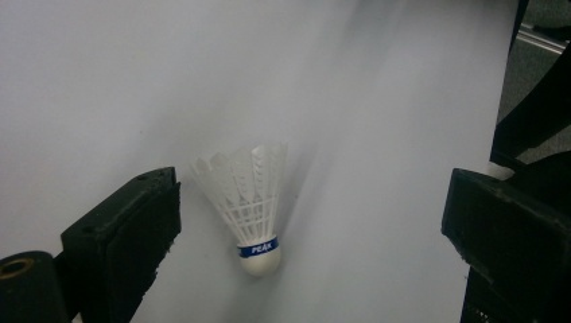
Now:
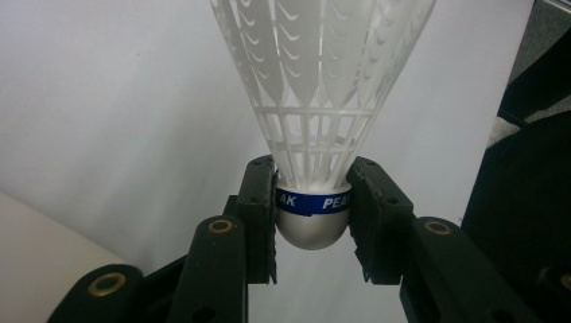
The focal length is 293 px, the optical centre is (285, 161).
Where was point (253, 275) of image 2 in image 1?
on the gripper
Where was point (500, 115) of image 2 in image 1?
[492, 159]
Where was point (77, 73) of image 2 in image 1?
[82, 153]
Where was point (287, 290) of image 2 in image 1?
out of view
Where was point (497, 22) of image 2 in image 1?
[475, 79]
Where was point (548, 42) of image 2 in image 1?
[530, 76]
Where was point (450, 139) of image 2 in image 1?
[445, 194]
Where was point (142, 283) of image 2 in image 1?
on the gripper
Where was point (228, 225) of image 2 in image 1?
on the gripper
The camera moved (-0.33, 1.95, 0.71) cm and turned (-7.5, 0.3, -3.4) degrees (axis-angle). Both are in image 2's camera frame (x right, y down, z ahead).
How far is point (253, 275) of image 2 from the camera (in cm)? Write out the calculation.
Match in image 1: it moves with the camera, so can't triangulate
Depth ~ 7.7 cm
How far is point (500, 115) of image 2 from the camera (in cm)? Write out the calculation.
Match in image 1: (492, 159)
Lens distortion: small
With the camera's turn undone = (492, 159) rotated by (7.5, -0.3, 3.4) degrees = (492, 133)
Parallax in y = 133 - 115 = 18 px
Pixels from centre = 133 - 161 = -28 px
Depth = (focal length * move down - pixels from centre * move ahead) / parallax = (293 * 1.95 - (-28) * 0.71) / 18 = (571.35 - (-19.88)) / 18 = 591.23 / 18 = 32.8 cm
